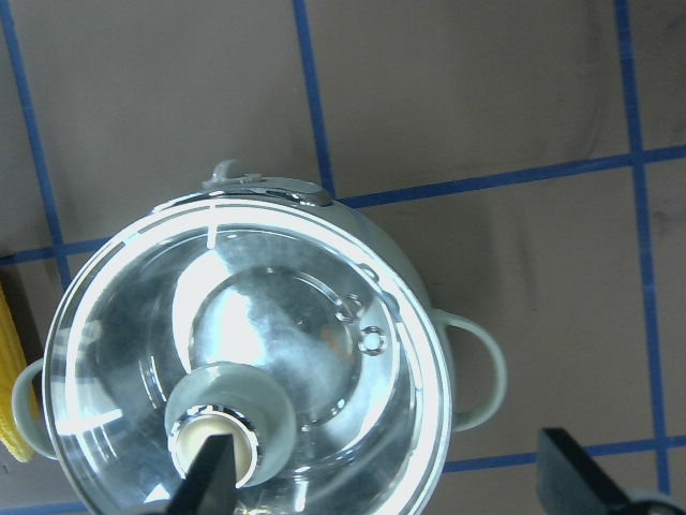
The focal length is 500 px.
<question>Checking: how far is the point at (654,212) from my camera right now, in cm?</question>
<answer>about 39.7cm</answer>
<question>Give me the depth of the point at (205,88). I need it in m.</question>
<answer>about 0.406m</answer>
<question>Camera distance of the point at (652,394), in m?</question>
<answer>about 0.417m</answer>
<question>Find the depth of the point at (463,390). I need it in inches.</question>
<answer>about 16.8in</answer>
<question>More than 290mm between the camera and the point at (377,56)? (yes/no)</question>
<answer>yes</answer>
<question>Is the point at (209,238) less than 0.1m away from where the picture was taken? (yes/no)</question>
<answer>no</answer>
